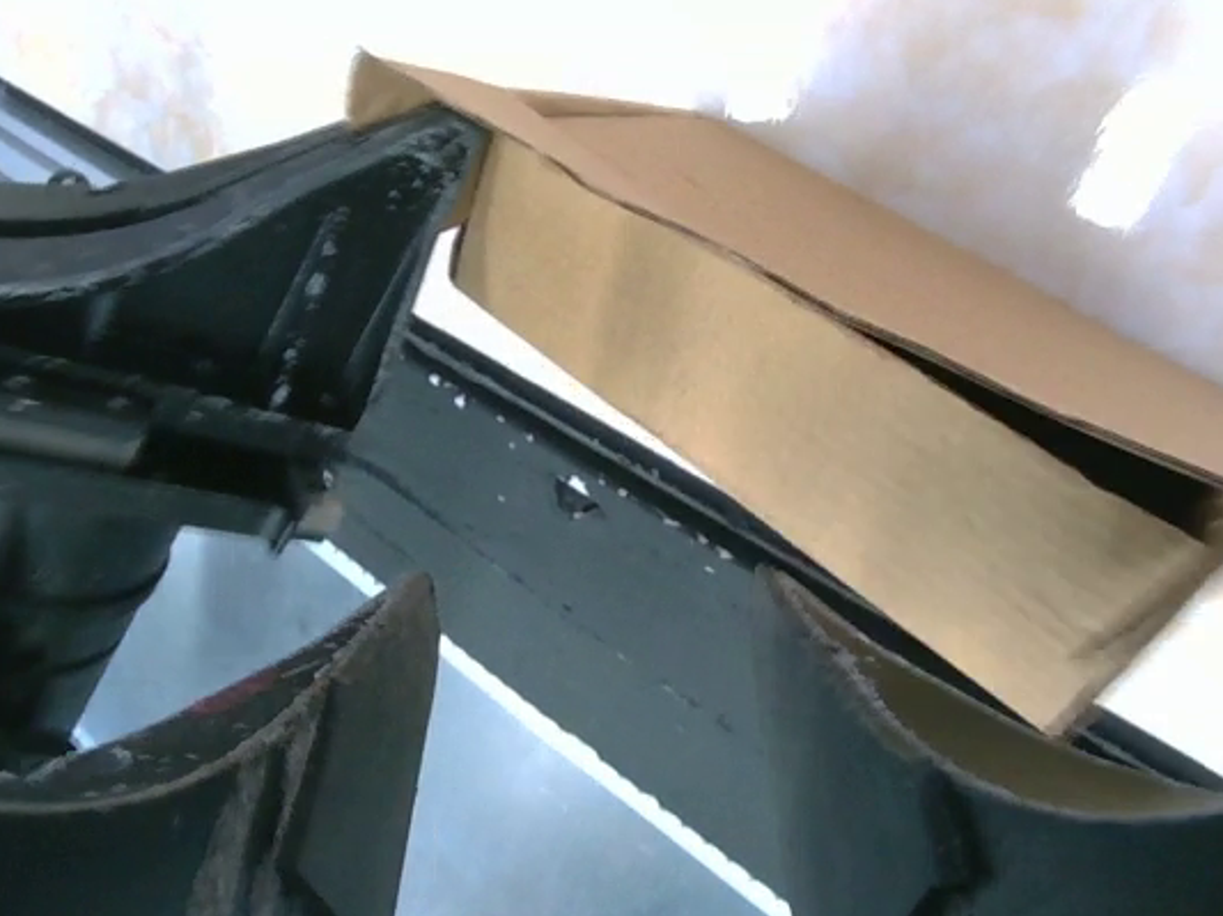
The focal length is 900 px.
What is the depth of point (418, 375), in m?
0.391
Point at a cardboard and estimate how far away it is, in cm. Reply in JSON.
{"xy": [1017, 480], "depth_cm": 16.2}
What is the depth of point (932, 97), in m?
0.242
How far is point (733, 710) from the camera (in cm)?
32.9
